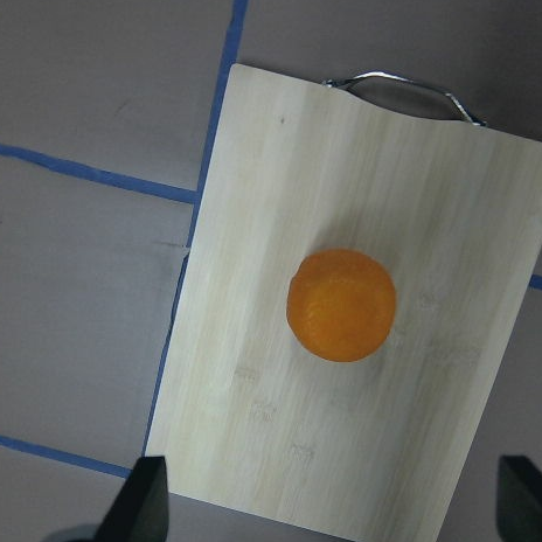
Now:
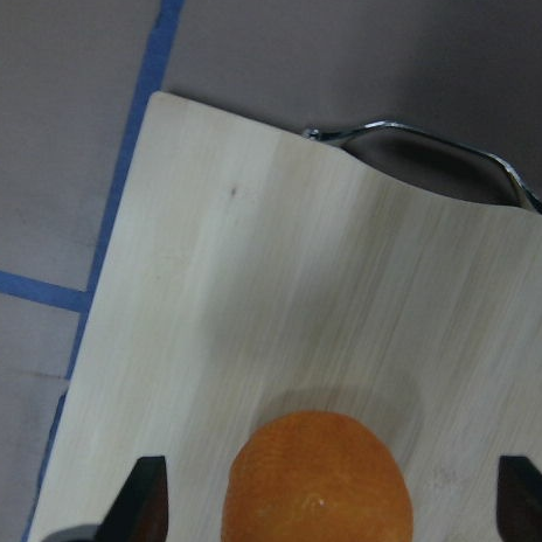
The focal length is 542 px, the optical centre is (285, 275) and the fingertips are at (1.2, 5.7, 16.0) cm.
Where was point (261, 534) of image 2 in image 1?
[308, 296]
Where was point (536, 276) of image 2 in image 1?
[475, 163]
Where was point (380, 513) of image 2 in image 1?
[372, 284]
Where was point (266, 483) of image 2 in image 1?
[310, 272]
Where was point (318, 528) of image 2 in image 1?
[338, 290]
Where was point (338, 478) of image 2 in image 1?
[349, 267]
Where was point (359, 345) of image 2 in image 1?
[365, 212]
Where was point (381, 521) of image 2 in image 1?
[373, 287]
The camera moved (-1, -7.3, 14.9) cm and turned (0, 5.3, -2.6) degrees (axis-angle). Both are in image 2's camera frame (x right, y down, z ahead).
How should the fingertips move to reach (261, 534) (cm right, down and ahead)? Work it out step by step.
Same point in image 1: (308, 296)
Lens distortion: small
Without the rotation = (308, 296) rotated by (0, -5.3, 2.6) degrees = (257, 296)
Parallax in y = 296 - 534 = -238 px
Pixels from centre = 296 - 275 = 21 px
Depth = (focal length * move down - pixels from centre * move ahead) / parallax = (542 * (-7.3) - 21 * 14.9) / (-238) = (-3956.6 - 312.9) / (-238) = -4269.5 / (-238) = 17.9 cm
Right of the camera = (x - centre x) * depth / focal length = (261 - 285) * 17.9 / 542 = -0.8 cm
Down from the camera = (y - centre y) * depth / focal length = (534 - 275) * 17.9 / 542 = 8.6 cm
Offset = (right, down, depth) - fingertips = (-0.8, 8.6, 17.9) - (1.2, 5.7, 16.0) = (-2.0, 2.9, 1.9) cm
Between the fingers? no
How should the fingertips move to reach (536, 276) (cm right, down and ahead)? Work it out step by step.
Same point in image 1: (475, 163)
Lens distortion: small
Without the rotation = (475, 163) rotated by (0, -5.3, 2.6) degrees = (425, 173)
Parallax in x = 425 - 536 = -111 px
Pixels from centre = 425 - 285 = 140 px
Depth = (focal length * move right - pixels from centre * move ahead) / parallax = (542 * (-1) - 140 * 14.9) / (-111) = (-542 - 2086) / (-111) = -2628 / (-111) = 23.7 cm
Right of the camera = (x - centre x) * depth / focal length = (536 - 285) * 23.7 / 542 = 11.0 cm
Down from the camera = (y - centre y) * depth / focal length = (276 - 275) * 23.7 / 542 = 0.0 cm
Offset = (right, down, depth) - fingertips = (11.0, 0.0, 23.7) - (1.2, 5.7, 16.0) = (9.8, -5.7, 7.7) cm
Between the fingers? no
